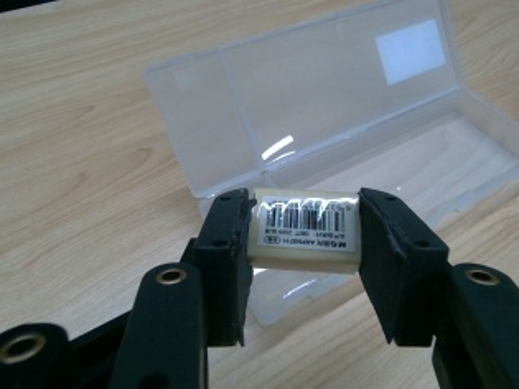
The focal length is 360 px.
Q1. Planning a pinch grasp: is the barcode label at pixel [303, 223] narrower than the 1.1 inches finger gap?
A1. yes

Q2. distance camera the barcode label at pixel [303, 223]
A2. It's about 3.6 inches away.

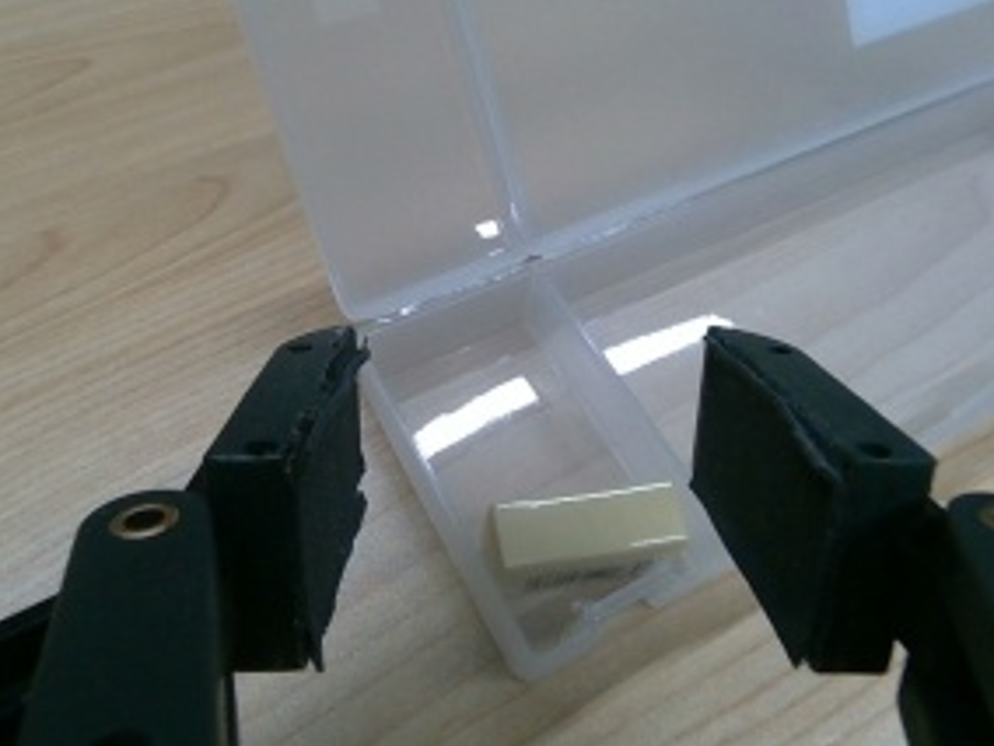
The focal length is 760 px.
Q3. distance camera the small eraser
A3. It's about 5.7 inches away.

